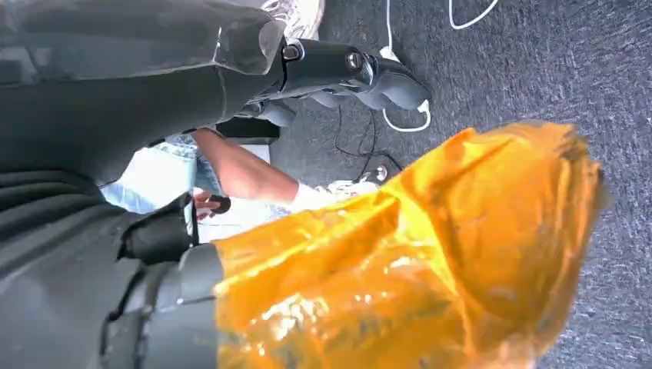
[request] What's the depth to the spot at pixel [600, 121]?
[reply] 47.8 cm
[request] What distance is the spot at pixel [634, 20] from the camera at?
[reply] 43.8 cm
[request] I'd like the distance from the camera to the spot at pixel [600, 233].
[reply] 49.3 cm
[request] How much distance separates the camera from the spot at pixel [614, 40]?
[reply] 45.7 cm
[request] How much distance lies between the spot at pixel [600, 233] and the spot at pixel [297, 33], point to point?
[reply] 63.9 cm
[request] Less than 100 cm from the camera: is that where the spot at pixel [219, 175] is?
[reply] Yep
